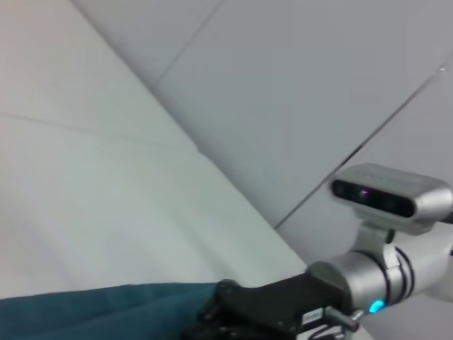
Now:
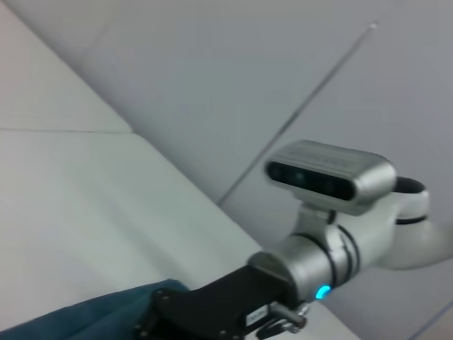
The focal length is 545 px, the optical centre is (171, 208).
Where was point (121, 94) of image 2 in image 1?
[190, 116]
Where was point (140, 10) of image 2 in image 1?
[217, 39]
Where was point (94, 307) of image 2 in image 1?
[156, 288]
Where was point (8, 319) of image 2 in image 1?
[83, 283]
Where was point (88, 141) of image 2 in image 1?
[158, 152]
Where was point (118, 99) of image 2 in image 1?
[187, 120]
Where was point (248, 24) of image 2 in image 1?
[319, 59]
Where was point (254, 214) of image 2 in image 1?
[308, 241]
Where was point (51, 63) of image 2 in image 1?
[129, 81]
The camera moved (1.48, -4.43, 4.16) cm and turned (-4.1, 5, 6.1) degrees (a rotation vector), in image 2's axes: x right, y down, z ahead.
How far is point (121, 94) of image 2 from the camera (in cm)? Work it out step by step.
In image 1: (190, 116)
Lens distortion: small
Without the rotation = (190, 116) rotated by (4.1, -5, -6.1) degrees = (130, 76)
Disparity in y = 76 - 94 = -18 px
Pixels from centre = 76 - 208 = -132 px
Depth = (focal length * move down - pixels from centre * move ahead) / disparity = (545 * (-4.43) - (-132) * 4.16) / (-18) = (-2414.35 - (-549.12)) / (-18) = -1865.23 / (-18) = 103.6 cm
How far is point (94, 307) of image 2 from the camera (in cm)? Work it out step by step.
In image 1: (156, 288)
Lens distortion: small
Without the rotation = (156, 288) rotated by (4.1, -5, -6.1) degrees = (115, 253)
Disparity in y = 253 - 307 = -54 px
Pixels from centre = 253 - 208 = 45 px
Depth = (focal length * move down - pixels from centre * move ahead) / disparity = (545 * (-4.43) - 45 * 4.16) / (-54) = (-2414.35 - 187.2) / (-54) = -2601.55 / (-54) = 48.2 cm
